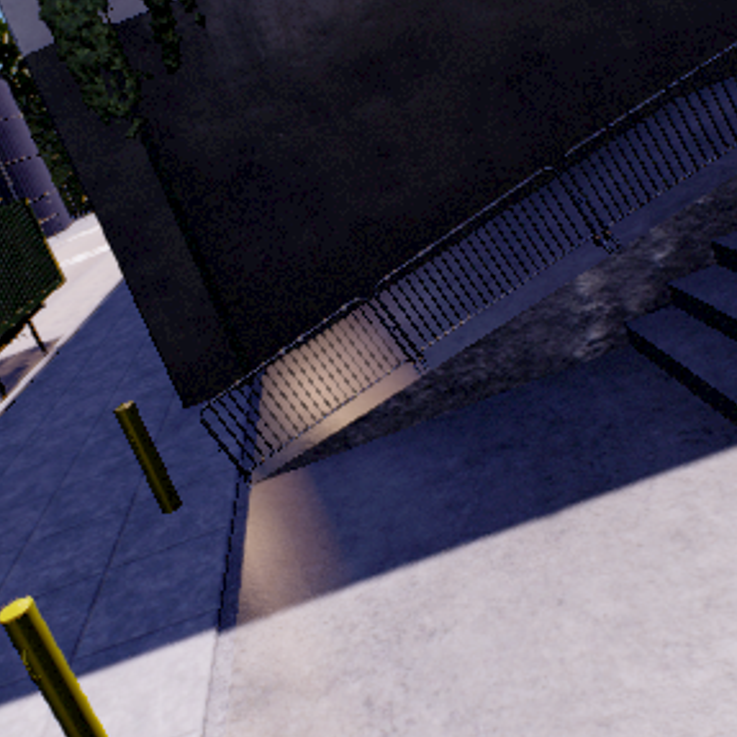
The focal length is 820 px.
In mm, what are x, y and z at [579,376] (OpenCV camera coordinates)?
(1988, 40, 7986)

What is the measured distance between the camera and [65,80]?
9.65 metres

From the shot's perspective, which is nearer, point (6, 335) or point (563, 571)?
point (563, 571)

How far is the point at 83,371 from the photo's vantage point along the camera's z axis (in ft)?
50.7

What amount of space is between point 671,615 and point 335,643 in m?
2.14

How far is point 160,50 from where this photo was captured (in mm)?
10088

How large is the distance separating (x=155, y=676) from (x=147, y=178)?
6.33 metres

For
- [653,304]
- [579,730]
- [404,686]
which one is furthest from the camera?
[653,304]

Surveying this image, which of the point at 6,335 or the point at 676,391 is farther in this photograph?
the point at 6,335

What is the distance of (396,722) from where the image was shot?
485 cm

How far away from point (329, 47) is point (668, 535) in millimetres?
7475

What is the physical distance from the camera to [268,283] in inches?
442

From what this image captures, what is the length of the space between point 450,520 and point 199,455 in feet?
12.8

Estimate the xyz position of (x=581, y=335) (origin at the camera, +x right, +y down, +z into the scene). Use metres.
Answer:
(2.06, -0.36, 8.13)

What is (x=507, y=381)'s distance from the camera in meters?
8.22

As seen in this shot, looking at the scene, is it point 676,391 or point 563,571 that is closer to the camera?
point 563,571

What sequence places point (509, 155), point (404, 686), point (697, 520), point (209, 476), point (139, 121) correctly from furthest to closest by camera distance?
point (509, 155), point (139, 121), point (209, 476), point (697, 520), point (404, 686)

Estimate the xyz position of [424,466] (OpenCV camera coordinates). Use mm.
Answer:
(483, 838, 7454)

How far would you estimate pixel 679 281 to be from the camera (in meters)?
7.95

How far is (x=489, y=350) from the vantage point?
8.10m

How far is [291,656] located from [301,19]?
778 centimetres

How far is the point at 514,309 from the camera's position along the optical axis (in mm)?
8146

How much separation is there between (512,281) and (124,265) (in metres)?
5.00
